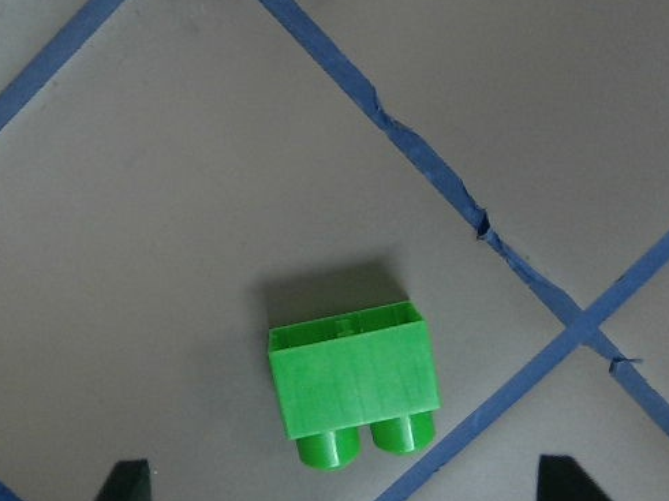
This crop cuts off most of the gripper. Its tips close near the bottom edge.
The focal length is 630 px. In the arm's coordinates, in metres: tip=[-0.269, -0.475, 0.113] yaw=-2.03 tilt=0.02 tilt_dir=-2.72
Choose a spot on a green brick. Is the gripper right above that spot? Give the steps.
Green brick: at (350, 370)
Going straight down, the gripper lands at: (322, 373)
Gap right in the picture ≈ 0.010 m
Gap up in the picture ≈ 0.000 m
Picture right, in the arm's axes = (cos(yaw), sin(yaw)) = (cos(-2.03), sin(-2.03)) = (-0.443, -0.896)
Picture up, in the arm's axes = (-sin(yaw), cos(yaw)) = (0.896, -0.443)
Move = gap right × picture right + gap up × picture up = 0.010 × (-0.443, -0.896) + 0.000 × (0.896, -0.443) = (-0.004, -0.009) m
Goal = tip + move = (-0.269, -0.475) + (-0.004, -0.009) = (-0.273, -0.484) m
Length of the move = √((-0.004)² + (-0.009)²) = 0.010 m
Lined up (within 0.02 m)? 0.010 < 0.02, so yes
